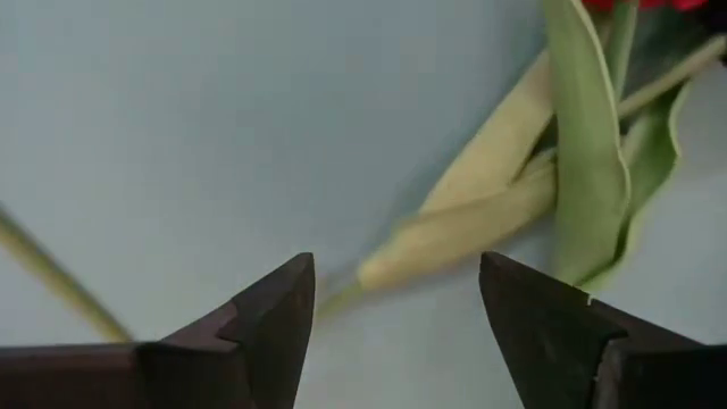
| left or right the leaf at pixel [592, 206] | right |
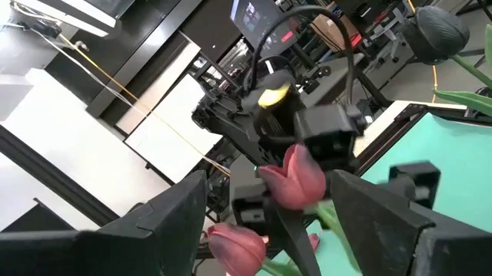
| left or right the leaf at pixel [477, 102] | right |
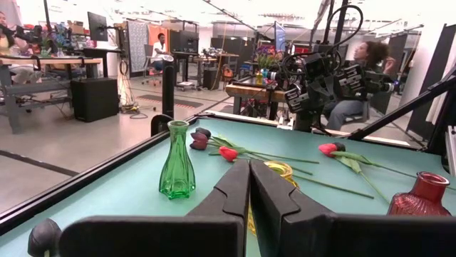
| left or right the vase at pixel [178, 185] | left |
